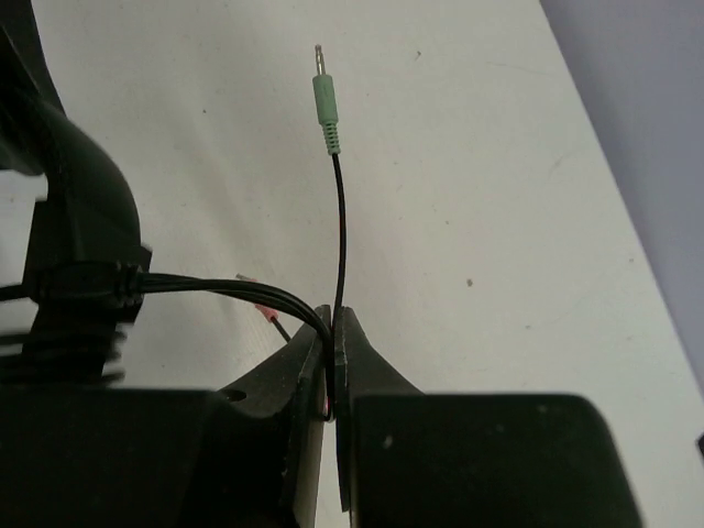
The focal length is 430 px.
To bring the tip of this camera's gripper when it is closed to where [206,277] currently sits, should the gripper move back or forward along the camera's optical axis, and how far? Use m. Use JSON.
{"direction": "forward", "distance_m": 0.148}

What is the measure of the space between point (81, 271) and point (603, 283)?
1.431ft

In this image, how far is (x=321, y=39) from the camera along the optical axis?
1.135 feet

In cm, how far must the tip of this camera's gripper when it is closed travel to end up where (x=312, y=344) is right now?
4.4

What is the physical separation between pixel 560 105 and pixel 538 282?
18.1cm

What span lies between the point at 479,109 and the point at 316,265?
0.694ft

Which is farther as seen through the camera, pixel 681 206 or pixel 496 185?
pixel 681 206

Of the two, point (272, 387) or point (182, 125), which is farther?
point (182, 125)

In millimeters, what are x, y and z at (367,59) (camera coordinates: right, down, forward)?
(13, -176, 358)

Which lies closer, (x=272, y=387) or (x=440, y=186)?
(x=272, y=387)

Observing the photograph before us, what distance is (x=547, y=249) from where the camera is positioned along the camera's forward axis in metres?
0.396

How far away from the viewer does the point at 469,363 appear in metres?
0.357

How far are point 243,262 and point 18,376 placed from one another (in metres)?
0.205

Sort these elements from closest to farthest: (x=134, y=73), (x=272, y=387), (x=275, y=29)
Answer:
(x=272, y=387)
(x=134, y=73)
(x=275, y=29)

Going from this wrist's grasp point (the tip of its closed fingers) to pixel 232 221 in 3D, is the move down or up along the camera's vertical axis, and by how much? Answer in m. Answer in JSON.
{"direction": "up", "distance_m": 0.051}

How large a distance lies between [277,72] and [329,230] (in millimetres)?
129

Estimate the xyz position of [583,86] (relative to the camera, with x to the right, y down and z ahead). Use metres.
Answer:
(0.240, -0.191, 0.442)

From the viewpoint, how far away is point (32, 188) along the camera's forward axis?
0.269 m

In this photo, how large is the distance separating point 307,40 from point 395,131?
0.100 metres

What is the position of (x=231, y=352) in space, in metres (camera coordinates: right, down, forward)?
(-0.084, 0.057, 0.297)

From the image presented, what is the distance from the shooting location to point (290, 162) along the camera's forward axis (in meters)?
0.326

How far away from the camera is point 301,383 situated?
0.082 meters

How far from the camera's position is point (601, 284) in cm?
41.3

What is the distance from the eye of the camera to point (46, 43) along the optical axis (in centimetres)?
28.1

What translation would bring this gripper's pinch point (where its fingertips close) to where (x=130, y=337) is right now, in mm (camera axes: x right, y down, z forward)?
(-138, 27, 129)

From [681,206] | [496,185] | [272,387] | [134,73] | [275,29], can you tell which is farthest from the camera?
[681,206]

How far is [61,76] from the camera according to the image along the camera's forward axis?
281mm
